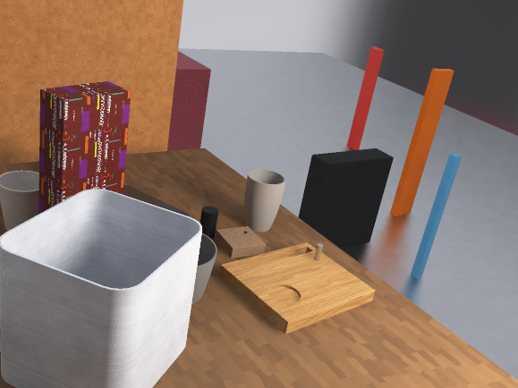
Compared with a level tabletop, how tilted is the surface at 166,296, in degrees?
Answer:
90°.
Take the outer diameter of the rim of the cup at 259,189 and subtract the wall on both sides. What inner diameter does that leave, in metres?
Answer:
0.062 m.
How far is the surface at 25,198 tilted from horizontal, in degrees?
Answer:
82°.
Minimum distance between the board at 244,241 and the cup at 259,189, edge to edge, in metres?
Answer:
0.019 m.
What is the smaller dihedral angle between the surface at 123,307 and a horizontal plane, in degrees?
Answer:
90°.
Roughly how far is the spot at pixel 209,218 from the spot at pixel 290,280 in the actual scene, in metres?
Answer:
0.186 m.
